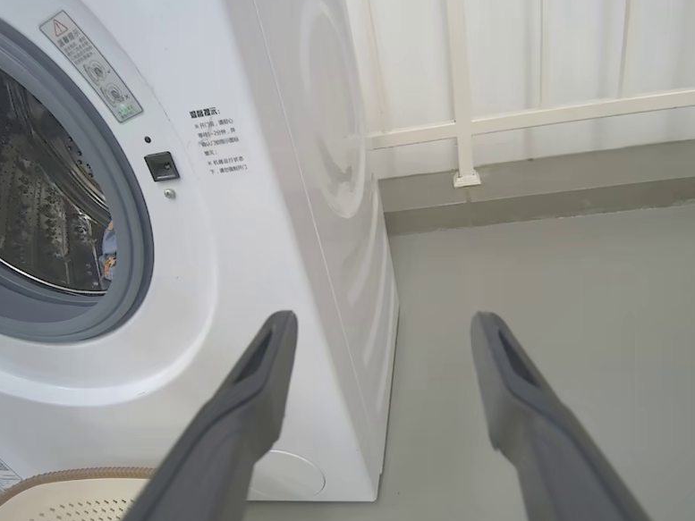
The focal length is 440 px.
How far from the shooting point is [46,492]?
0.527 meters

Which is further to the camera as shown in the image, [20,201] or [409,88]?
[409,88]

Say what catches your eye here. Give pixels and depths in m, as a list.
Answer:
- white railing (648, 97): 0.941 m

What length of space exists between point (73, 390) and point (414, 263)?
26.58 inches

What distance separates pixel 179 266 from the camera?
0.398 m

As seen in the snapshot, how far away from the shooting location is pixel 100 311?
1.442ft

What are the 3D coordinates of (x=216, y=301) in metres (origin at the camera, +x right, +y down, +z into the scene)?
(-0.114, 0.035, 0.390)

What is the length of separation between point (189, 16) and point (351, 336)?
334 millimetres

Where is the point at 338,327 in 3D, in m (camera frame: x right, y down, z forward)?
(-0.008, 0.065, 0.433)

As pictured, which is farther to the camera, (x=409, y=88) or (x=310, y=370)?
(x=409, y=88)

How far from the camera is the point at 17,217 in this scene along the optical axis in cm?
56.0

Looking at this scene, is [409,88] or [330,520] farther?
[409,88]

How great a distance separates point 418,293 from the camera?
87.9cm

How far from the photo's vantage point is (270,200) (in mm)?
329

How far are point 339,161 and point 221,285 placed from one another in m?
0.184

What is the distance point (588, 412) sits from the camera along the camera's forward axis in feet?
1.882

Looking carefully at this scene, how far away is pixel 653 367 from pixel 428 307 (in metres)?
0.374

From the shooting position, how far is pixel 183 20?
0.270 meters
